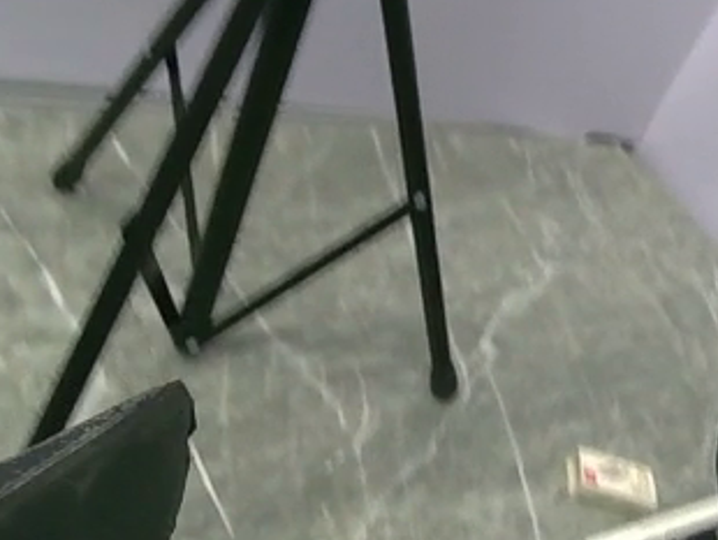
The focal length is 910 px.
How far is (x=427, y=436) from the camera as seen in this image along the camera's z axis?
1.815ft

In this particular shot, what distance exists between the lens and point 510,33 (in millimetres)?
860

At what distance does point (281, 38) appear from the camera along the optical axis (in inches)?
16.09

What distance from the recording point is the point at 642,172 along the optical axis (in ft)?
3.164

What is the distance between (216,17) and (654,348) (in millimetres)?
431

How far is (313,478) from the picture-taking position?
19.82 inches

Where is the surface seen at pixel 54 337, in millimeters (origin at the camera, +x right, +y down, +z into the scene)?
(-166, 38, 526)

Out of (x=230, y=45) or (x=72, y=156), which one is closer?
(x=230, y=45)

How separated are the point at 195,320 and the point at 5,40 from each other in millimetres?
292

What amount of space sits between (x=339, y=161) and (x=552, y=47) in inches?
10.73

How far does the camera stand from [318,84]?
2.679 feet

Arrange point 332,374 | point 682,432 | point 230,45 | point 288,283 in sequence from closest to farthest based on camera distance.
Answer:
point 230,45
point 288,283
point 332,374
point 682,432

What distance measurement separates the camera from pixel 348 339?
1.975 ft

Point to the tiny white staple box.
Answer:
(612, 480)

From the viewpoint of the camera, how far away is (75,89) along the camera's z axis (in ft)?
2.366

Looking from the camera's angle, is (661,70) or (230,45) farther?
(661,70)

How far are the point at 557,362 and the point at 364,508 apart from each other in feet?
0.719

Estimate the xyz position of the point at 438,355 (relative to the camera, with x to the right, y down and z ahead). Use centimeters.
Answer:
(5.0, 5.3, 55.8)
